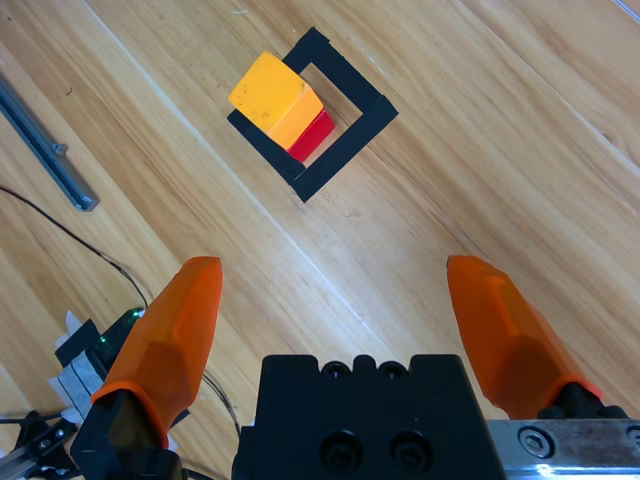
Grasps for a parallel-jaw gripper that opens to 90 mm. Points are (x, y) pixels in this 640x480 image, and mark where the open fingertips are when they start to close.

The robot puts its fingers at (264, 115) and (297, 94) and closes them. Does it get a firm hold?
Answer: No

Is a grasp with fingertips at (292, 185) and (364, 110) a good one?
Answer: No

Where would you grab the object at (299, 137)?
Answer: [[248, 142], [321, 72]]

